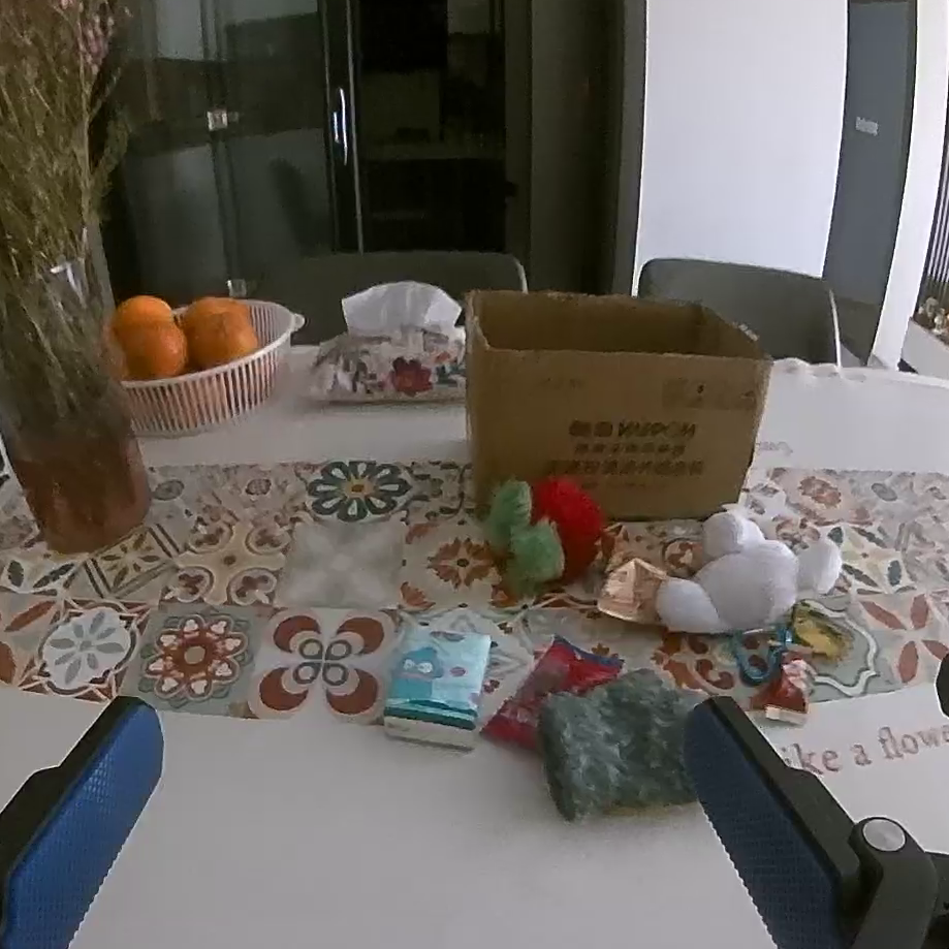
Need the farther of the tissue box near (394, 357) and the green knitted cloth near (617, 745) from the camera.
The tissue box
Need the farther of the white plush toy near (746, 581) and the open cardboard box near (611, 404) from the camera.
The open cardboard box
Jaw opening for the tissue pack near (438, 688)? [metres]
0.056 m
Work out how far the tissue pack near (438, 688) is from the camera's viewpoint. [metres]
0.359 m
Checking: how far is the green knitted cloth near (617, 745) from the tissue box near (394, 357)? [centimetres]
48.5 cm
